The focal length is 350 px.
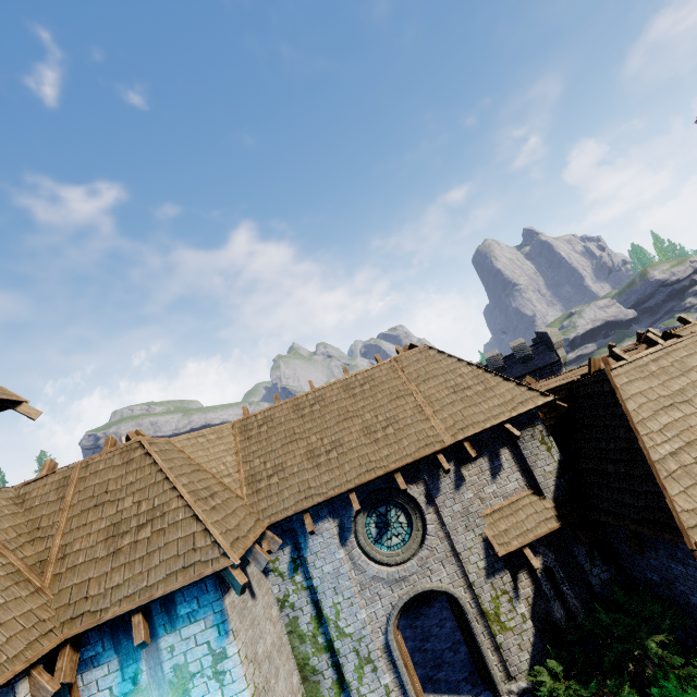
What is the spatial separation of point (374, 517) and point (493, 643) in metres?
4.18

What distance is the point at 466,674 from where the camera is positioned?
31.7 feet

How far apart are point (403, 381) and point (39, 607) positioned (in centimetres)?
976

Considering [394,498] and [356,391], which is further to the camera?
[356,391]

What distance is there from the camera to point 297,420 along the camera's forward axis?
445 inches

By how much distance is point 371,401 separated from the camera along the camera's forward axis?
11336 millimetres

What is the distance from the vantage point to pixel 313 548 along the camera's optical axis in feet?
30.5

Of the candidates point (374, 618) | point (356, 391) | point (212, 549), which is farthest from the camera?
point (356, 391)

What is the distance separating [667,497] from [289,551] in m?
8.79

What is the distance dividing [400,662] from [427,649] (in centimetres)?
355

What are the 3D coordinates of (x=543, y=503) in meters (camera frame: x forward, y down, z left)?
(9.73, 4.33, -5.46)

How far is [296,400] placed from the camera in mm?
11953

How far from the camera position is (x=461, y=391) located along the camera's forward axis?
1093cm

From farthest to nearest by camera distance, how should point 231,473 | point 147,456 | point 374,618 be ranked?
point 231,473, point 374,618, point 147,456

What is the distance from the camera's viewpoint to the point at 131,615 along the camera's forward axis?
643 centimetres

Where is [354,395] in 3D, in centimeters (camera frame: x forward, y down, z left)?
(1163, 158, -20)

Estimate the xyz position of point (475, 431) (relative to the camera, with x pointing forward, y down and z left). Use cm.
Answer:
(983, 235, -358)

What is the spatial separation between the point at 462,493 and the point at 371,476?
2630 mm

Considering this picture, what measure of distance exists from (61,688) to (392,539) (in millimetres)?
7208

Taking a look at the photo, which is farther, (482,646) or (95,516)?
(482,646)

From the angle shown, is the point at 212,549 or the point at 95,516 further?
the point at 95,516

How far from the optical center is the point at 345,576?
9133mm

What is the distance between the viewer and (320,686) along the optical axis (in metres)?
8.68
